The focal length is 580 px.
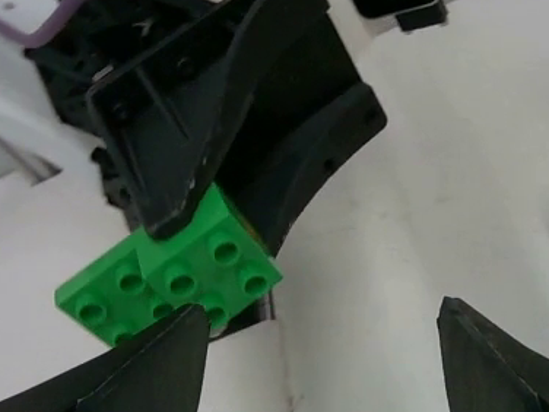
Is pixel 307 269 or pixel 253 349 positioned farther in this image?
pixel 307 269

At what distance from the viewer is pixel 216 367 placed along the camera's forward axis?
45.9 centimetres

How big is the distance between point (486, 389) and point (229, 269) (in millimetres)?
100

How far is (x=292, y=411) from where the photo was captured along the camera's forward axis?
405 mm

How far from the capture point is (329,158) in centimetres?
25.1

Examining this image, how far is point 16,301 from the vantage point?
0.642 m

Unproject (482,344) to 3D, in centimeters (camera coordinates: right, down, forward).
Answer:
(3.9, 2.6, 10.4)

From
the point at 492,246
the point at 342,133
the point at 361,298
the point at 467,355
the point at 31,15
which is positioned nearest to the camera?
the point at 467,355

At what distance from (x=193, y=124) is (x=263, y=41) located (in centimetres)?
4.6

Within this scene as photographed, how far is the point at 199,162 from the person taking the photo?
0.189 metres

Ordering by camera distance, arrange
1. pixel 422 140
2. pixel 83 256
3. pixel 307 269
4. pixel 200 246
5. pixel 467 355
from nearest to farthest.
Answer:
1. pixel 467 355
2. pixel 200 246
3. pixel 307 269
4. pixel 422 140
5. pixel 83 256

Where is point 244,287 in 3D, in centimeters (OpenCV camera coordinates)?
(-0.9, 2.5, 18.1)

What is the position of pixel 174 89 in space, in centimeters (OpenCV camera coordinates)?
(-3.7, -4.4, 22.9)

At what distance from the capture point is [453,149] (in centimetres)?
49.7

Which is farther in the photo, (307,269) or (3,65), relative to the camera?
(307,269)

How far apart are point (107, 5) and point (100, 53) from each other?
42mm

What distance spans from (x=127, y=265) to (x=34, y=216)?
0.607 m

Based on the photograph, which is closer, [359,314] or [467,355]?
[467,355]

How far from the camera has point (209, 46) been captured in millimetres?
230

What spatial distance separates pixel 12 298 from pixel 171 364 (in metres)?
0.592

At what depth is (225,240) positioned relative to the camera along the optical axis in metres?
0.174

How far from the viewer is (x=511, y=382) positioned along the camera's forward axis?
85 millimetres

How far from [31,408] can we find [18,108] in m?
0.395
